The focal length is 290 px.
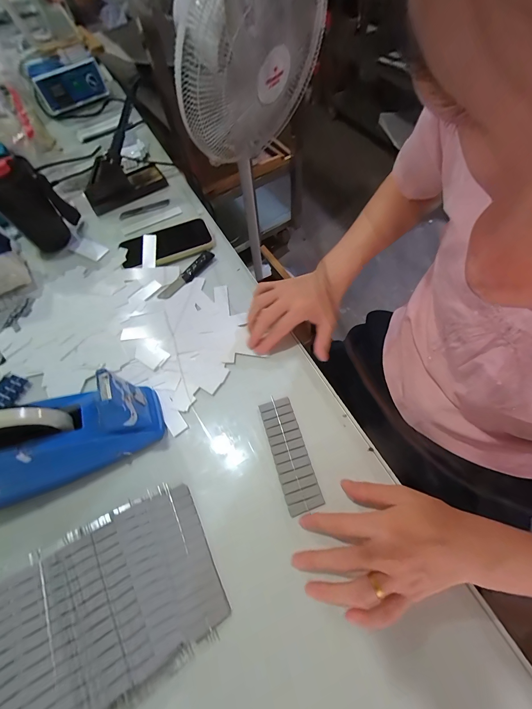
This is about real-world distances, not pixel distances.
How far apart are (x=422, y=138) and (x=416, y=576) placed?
16.90 inches

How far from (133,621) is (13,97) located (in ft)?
3.043

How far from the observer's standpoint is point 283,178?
1.379 metres

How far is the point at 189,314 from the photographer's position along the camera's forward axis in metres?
0.453

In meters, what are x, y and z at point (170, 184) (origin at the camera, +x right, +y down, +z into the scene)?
(-0.204, -0.364, 0.632)

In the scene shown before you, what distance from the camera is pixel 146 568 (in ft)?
0.944

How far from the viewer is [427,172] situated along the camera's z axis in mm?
331

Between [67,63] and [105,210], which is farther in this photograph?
[67,63]

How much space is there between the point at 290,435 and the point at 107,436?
0.204m

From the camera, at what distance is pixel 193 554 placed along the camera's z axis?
297 millimetres

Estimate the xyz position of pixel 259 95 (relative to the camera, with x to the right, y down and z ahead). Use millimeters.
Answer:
(-14, -579, 660)

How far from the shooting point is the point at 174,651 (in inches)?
10.19

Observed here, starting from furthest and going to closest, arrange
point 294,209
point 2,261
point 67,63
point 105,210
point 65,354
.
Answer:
point 294,209
point 67,63
point 105,210
point 2,261
point 65,354

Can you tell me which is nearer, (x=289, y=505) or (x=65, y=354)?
(x=289, y=505)

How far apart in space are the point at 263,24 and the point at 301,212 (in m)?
0.997

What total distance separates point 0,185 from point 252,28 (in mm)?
557

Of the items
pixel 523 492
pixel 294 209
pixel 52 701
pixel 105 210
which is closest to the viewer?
pixel 52 701

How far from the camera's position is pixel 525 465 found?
0.364m

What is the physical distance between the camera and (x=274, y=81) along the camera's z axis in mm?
651

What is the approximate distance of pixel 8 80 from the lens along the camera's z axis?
559 mm

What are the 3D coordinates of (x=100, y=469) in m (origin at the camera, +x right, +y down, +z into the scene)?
(-0.196, 0.137, 0.350)

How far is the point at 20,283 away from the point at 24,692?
1.734ft

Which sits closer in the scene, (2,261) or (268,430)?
(268,430)
